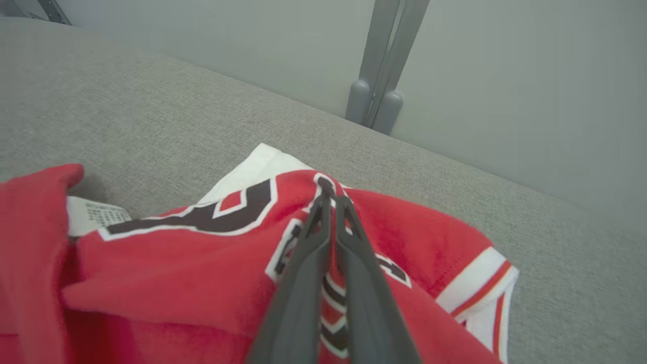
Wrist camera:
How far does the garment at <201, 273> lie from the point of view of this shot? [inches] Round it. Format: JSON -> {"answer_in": 3}
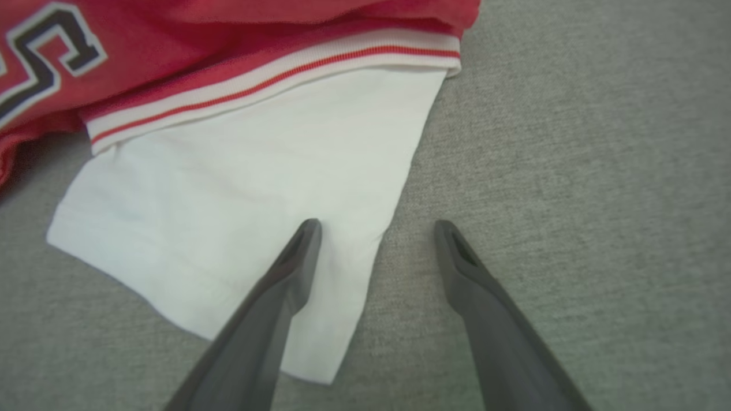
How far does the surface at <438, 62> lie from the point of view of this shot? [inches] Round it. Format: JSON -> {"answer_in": 4}
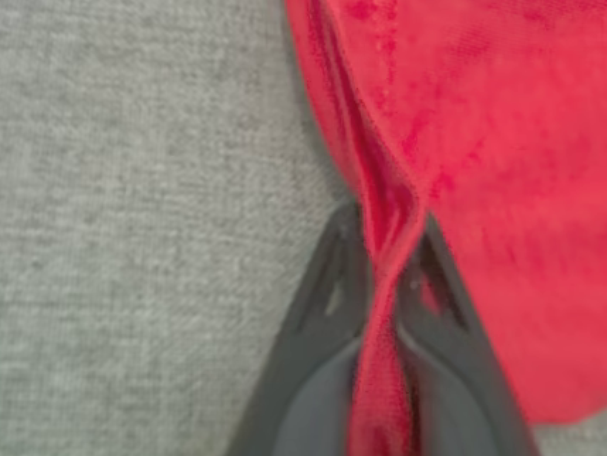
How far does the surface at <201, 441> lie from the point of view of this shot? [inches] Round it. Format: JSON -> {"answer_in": 3}
